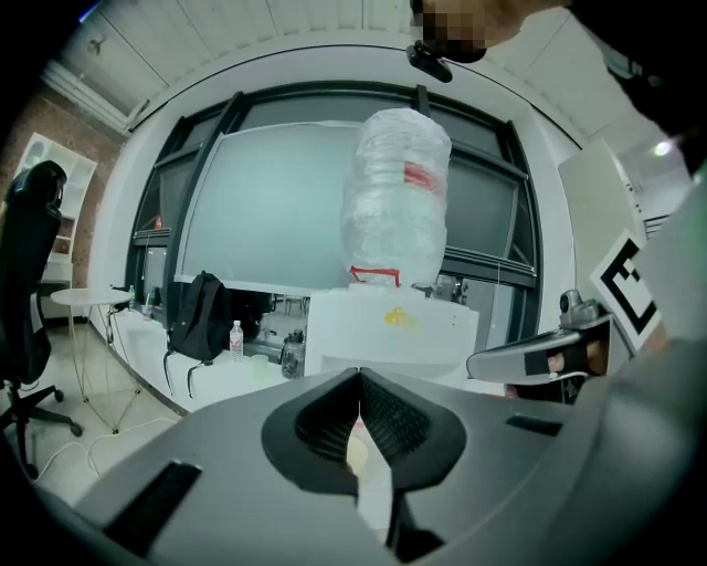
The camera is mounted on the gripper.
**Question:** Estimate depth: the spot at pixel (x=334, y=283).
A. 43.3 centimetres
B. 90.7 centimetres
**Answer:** B

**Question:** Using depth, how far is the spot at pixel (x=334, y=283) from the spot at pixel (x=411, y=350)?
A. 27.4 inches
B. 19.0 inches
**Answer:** A

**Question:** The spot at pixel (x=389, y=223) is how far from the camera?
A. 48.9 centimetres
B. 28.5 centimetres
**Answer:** B

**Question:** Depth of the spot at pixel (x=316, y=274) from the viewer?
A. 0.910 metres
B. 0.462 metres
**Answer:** A

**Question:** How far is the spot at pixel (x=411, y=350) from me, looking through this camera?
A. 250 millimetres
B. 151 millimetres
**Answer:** A

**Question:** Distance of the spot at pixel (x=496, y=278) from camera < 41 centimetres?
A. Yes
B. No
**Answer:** B

